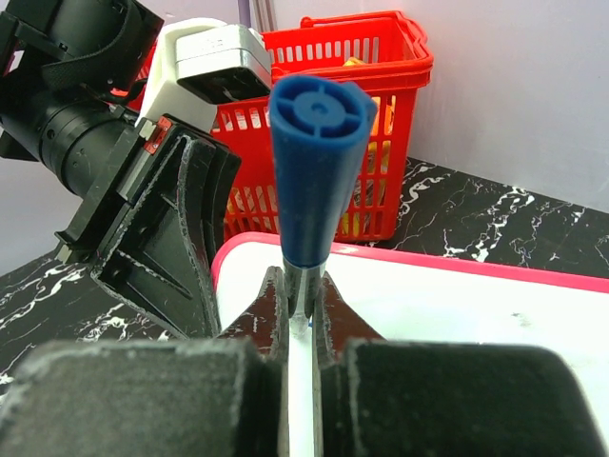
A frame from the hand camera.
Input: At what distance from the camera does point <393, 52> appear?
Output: The range from the camera to point <393, 52> is 57.8 centimeters.
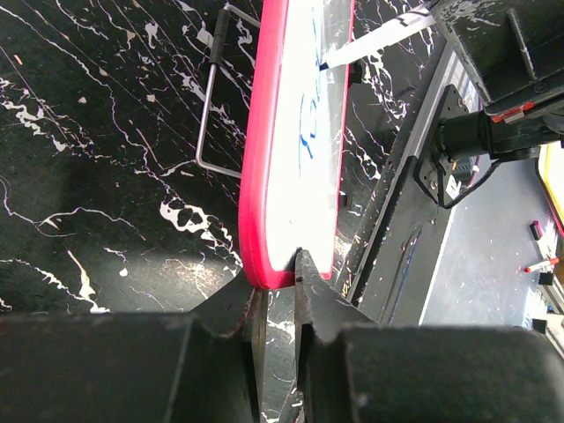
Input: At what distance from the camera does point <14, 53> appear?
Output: The range from the camera to point <14, 53> is 21.9 centimeters.
